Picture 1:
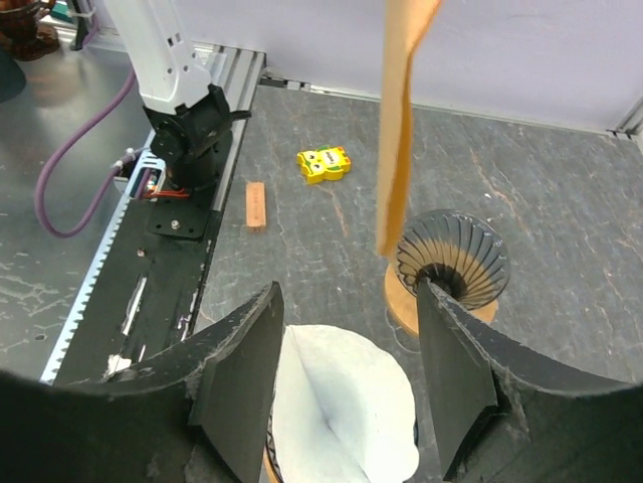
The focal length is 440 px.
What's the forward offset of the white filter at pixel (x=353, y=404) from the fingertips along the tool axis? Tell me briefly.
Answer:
1.7 cm more.
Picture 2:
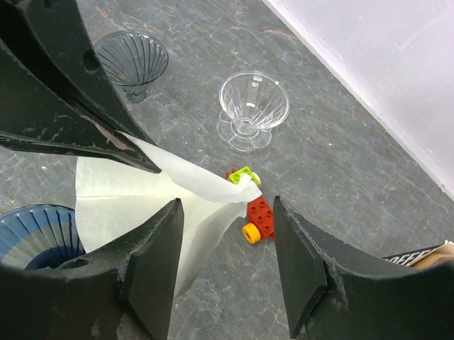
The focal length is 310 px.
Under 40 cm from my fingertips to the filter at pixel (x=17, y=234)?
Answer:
yes
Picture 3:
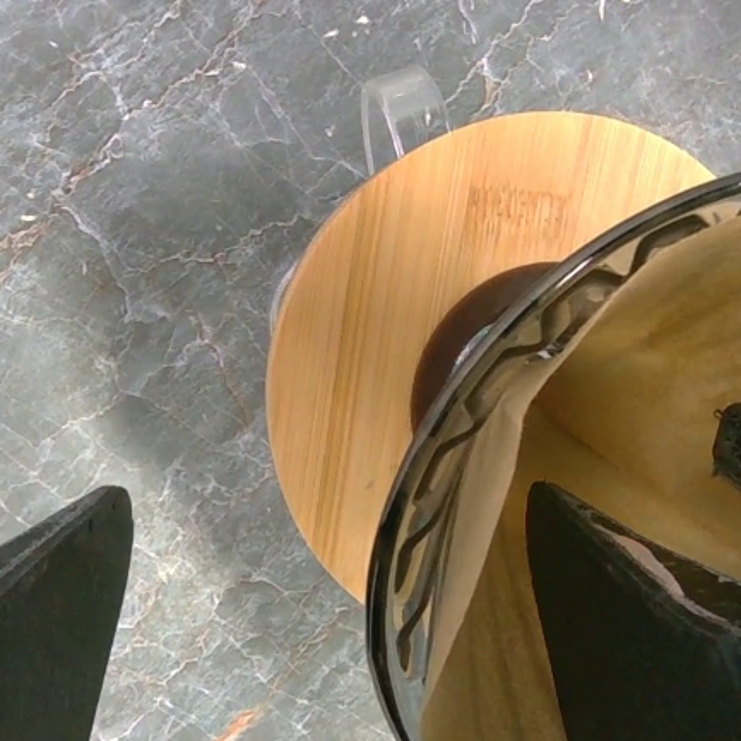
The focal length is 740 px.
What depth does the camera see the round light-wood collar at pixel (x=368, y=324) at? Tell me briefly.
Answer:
About 15.3 cm.
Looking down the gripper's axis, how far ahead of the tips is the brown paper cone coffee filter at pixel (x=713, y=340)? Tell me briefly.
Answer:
Roughly 0.8 cm ahead of the tips.
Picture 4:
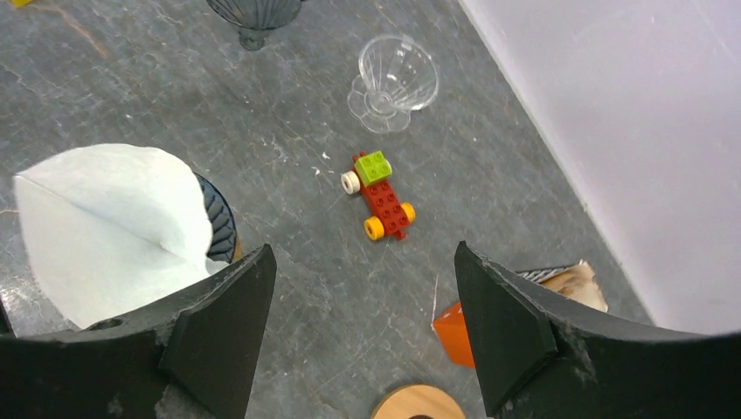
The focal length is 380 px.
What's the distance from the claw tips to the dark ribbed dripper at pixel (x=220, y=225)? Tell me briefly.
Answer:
12.6 cm in a straight line.
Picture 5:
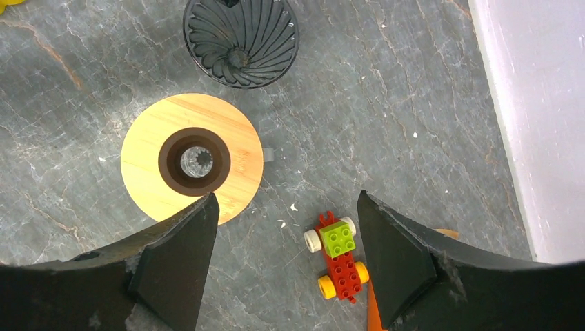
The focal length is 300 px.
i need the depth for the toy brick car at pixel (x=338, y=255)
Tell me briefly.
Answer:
Looks like 34.6 cm.
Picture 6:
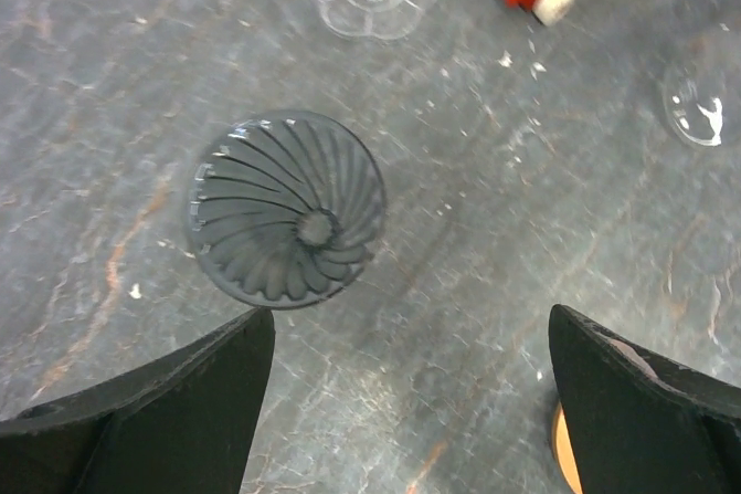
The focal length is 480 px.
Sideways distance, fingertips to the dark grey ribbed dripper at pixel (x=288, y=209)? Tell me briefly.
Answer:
Approximately 8.1 cm left.
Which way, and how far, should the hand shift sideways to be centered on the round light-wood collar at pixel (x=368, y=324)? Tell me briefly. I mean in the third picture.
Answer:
0.9 cm right or so.
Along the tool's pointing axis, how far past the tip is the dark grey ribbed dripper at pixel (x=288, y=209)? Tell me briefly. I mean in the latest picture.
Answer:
About 14.6 cm, forward only.
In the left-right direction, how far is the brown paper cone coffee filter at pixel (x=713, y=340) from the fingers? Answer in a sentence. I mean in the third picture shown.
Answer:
My estimate is 6.6 cm right.
